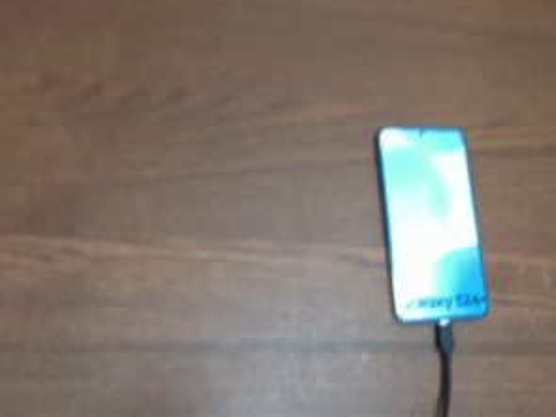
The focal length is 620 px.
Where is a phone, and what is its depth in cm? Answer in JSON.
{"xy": [434, 253], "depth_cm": 47.5}
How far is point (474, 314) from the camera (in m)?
0.47
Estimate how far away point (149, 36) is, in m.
0.47
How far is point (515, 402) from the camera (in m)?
0.47
